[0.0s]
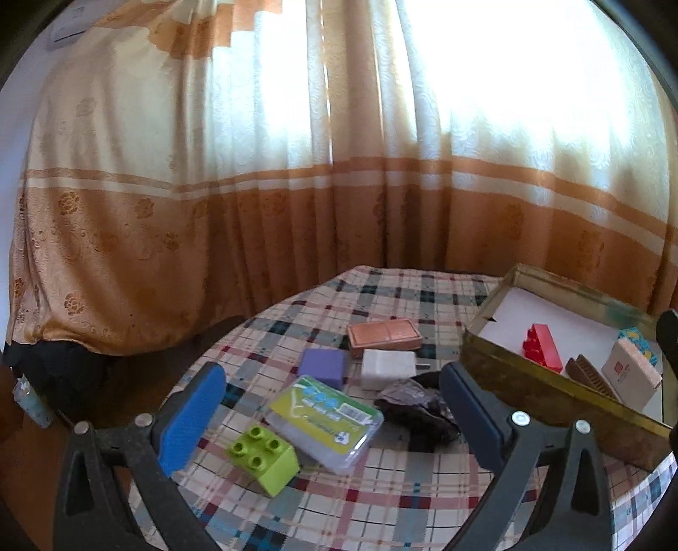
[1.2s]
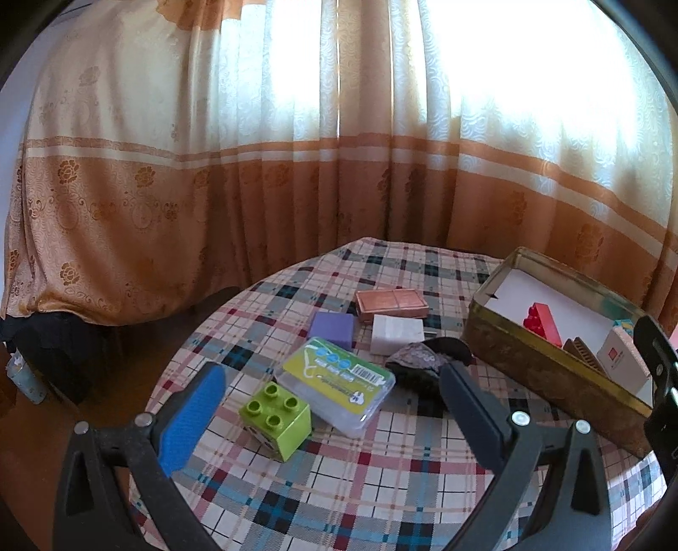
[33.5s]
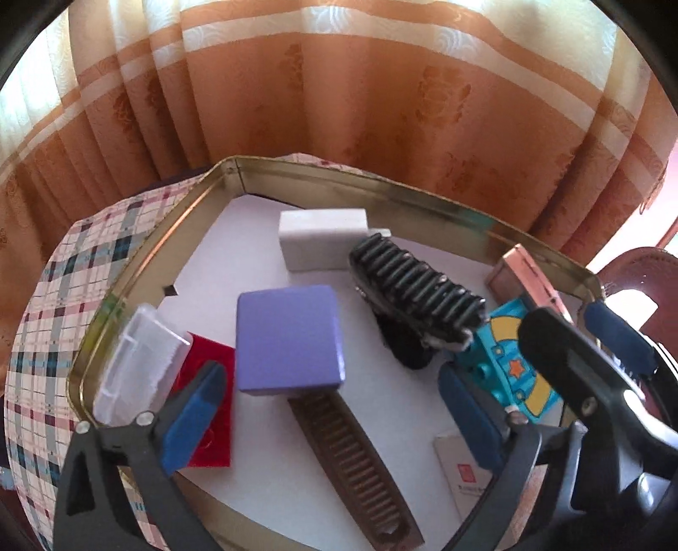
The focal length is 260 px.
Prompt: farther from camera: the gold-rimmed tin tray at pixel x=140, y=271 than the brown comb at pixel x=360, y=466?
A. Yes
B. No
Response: A. Yes

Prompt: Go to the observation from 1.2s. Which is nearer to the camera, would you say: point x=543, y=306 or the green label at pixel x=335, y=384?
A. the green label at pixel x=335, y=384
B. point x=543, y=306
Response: A. the green label at pixel x=335, y=384

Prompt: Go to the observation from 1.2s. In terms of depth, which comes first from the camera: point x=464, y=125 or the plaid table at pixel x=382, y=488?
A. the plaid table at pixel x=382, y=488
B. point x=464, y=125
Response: A. the plaid table at pixel x=382, y=488

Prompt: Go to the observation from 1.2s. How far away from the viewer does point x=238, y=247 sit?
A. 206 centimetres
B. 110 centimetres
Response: B. 110 centimetres

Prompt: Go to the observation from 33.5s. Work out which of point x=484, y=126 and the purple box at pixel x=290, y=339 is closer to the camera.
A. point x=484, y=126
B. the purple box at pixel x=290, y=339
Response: B. the purple box at pixel x=290, y=339

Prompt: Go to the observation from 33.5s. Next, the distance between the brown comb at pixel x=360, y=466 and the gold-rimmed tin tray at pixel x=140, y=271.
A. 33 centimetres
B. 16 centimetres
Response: B. 16 centimetres

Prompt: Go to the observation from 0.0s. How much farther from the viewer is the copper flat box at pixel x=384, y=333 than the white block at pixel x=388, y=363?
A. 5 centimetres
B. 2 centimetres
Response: A. 5 centimetres

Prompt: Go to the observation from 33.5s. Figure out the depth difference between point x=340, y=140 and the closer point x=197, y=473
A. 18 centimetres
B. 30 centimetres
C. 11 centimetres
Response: A. 18 centimetres

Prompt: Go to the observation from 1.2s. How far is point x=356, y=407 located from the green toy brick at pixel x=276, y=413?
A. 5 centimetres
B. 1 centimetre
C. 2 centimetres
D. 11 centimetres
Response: A. 5 centimetres

